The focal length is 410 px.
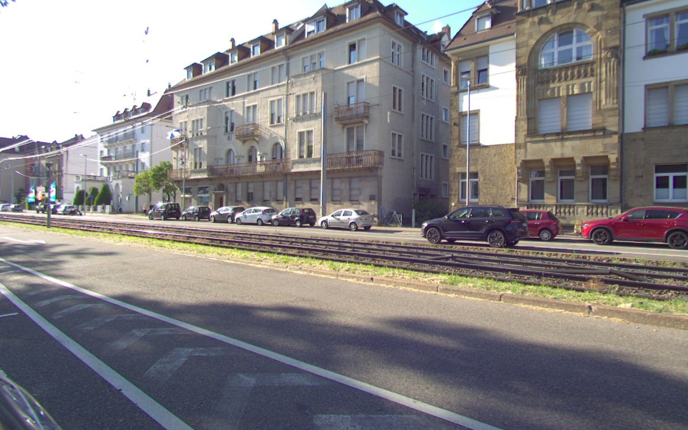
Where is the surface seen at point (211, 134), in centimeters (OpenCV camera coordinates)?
(-1455, -867, 4555)

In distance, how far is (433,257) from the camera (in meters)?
12.7

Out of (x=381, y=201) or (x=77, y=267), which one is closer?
(x=77, y=267)

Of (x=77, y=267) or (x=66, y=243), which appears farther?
(x=66, y=243)

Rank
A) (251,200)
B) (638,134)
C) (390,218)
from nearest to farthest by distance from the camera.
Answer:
(638,134), (390,218), (251,200)

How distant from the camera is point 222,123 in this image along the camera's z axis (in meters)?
44.9

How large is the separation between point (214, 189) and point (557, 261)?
1567 inches

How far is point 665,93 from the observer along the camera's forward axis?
2003 cm

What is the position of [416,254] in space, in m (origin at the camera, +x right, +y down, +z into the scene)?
(2.31, 1.23, 13.15)

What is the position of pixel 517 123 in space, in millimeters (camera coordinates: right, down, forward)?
(10078, -5136, 23499)

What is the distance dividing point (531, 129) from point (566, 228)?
5.73 meters

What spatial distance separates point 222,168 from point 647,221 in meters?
37.4

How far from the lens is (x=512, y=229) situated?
48.9 ft

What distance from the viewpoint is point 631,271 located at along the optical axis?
9.38 meters

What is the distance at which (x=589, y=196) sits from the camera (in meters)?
22.0

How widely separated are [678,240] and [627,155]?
20.6 feet

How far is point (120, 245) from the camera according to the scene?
48.5 ft

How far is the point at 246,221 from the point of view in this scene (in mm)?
34127

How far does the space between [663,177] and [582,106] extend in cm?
807

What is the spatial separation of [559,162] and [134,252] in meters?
21.3

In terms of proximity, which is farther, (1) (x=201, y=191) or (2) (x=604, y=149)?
(1) (x=201, y=191)

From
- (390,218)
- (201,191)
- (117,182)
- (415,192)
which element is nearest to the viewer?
(390,218)

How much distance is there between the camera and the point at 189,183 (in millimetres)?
49392
